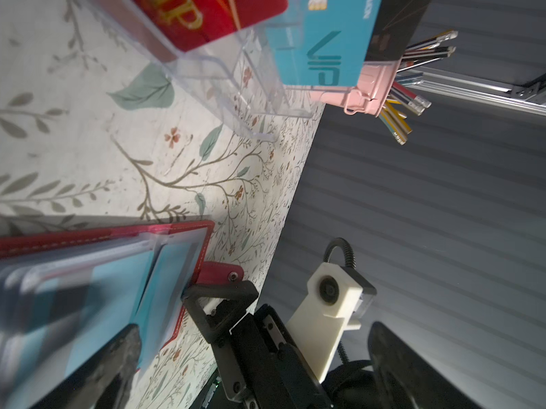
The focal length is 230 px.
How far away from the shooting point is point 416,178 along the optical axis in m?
0.644

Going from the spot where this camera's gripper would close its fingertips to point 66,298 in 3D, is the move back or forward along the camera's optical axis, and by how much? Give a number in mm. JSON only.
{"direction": "back", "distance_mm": 20}

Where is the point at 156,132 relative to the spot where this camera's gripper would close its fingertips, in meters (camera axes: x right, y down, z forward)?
(-0.048, -0.084, 0.013)

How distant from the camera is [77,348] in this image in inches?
3.36

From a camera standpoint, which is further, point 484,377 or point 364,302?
point 484,377

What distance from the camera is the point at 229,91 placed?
155mm

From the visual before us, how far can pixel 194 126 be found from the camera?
0.133 m

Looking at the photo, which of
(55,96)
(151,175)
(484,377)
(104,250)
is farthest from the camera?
(484,377)

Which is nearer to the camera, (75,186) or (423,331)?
(75,186)

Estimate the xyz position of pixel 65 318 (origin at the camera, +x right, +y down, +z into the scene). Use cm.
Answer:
(-7.4, 3.8, 7.6)

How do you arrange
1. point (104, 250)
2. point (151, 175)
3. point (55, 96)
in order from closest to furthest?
point (55, 96)
point (104, 250)
point (151, 175)

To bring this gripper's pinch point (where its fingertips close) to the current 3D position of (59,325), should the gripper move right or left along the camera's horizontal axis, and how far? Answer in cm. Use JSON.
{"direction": "left", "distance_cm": 6.6}

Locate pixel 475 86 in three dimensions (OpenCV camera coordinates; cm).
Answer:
(49.5, -27.1, 61.2)

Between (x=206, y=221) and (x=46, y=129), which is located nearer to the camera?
(x=46, y=129)

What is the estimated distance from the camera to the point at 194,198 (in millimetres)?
159

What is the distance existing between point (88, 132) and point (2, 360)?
0.071m

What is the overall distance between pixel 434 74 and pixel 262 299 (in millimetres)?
738

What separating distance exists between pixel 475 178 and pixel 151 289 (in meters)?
0.763

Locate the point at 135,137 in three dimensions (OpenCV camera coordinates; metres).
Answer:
(-0.061, -0.028, 0.096)

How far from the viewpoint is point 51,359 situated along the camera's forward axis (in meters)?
0.075

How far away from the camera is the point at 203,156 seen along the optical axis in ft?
0.505

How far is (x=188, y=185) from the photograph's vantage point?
0.147m

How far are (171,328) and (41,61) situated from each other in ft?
0.579

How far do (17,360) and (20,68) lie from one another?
0.080 m

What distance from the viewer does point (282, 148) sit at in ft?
1.144

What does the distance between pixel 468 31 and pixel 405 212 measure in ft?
1.235

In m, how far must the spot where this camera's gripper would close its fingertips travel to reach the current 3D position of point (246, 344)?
0.142
